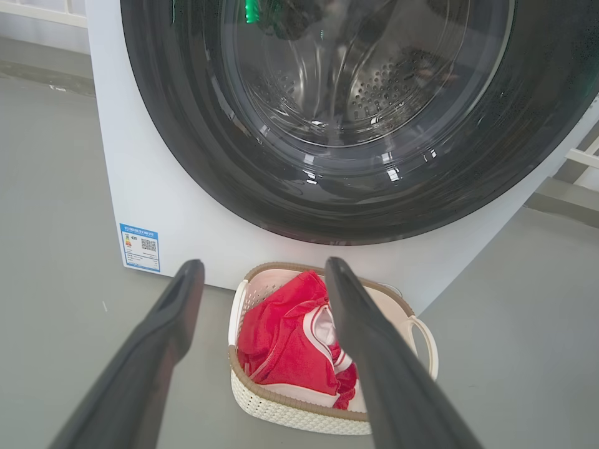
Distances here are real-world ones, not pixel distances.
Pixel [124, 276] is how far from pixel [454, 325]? around 76.6 cm
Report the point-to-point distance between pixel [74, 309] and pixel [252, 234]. around 33.6 cm
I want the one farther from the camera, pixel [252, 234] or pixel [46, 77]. pixel [46, 77]
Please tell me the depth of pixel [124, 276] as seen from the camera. around 55.0 cm
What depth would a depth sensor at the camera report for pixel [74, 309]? around 47.0 cm
